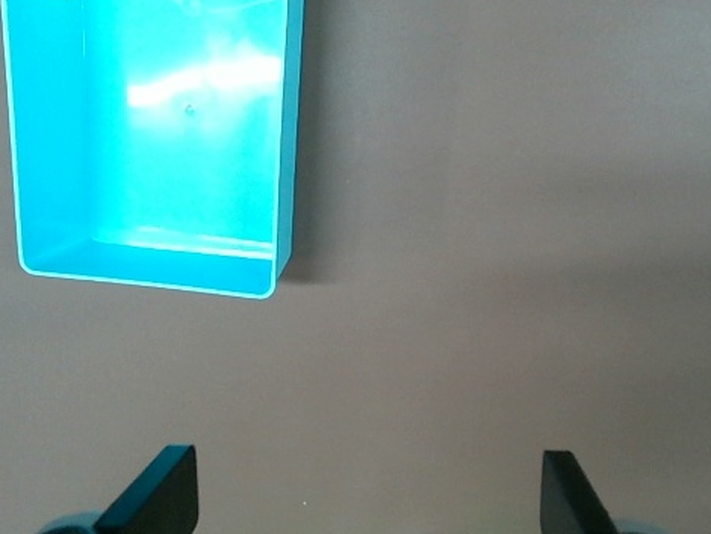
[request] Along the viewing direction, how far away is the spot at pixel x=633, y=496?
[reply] 25.9 in
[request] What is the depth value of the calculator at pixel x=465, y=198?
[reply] Not in the image
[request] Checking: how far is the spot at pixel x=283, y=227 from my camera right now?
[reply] 23.1 in
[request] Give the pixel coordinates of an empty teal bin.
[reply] x=177, y=118
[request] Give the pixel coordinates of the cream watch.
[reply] No cream watch in this image
